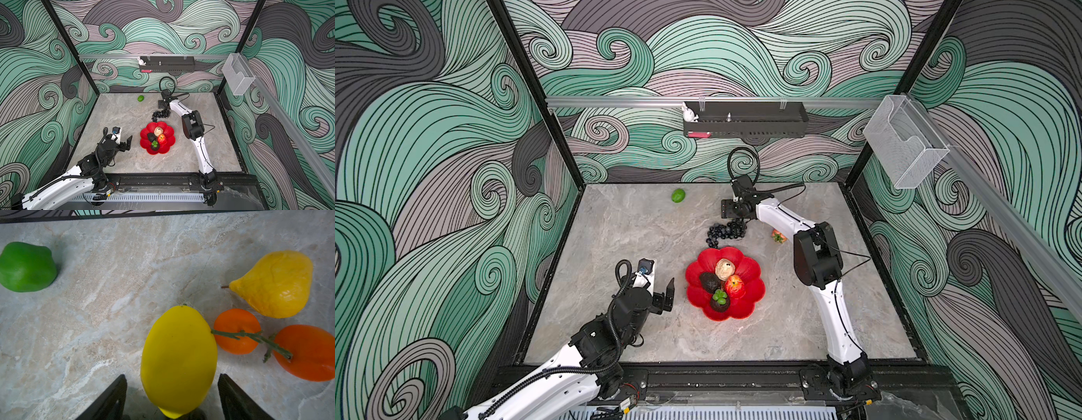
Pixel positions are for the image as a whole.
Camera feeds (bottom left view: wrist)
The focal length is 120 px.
**Question:** Which is the far one, the yellow lemon at pixel (178,355) or pixel (282,233)?
**Answer:** I'd go with pixel (282,233).

**Question:** What's the distance to pixel (244,372) from the camera position?
**Answer:** 5.2 in from the camera.

**Question:** What distance is pixel (262,250) from the camera at?
**Answer:** Depth: 5.8 in.

**Question:** distance from camera to pixel (111,284)?
**Answer:** About 6.8 in from the camera.

**Question:** depth of pixel (151,240)
**Answer:** Roughly 6.9 in.

